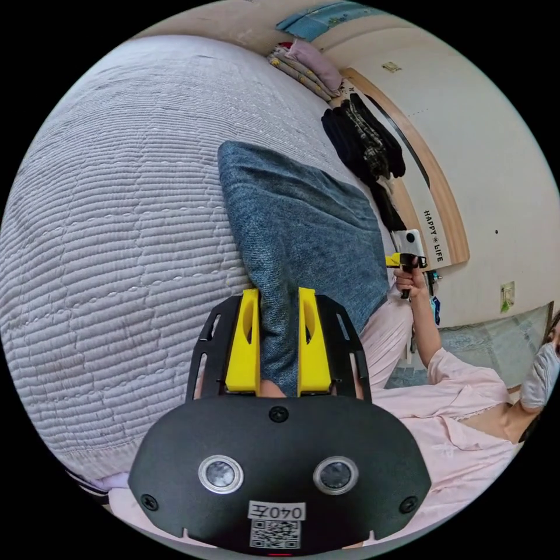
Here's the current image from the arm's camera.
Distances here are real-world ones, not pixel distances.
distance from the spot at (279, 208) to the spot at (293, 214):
0.8 in
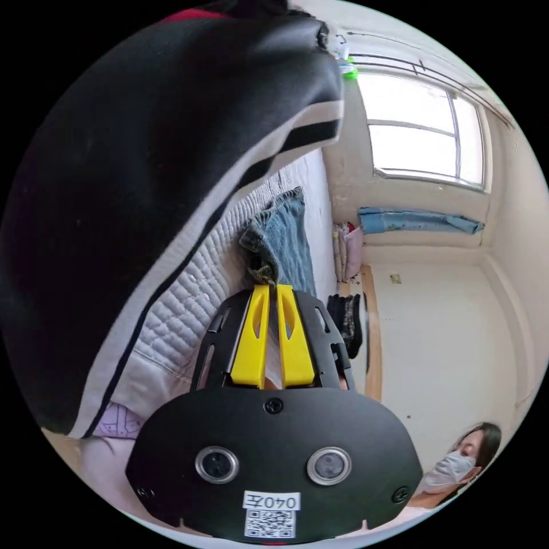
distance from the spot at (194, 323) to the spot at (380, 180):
85.4 in
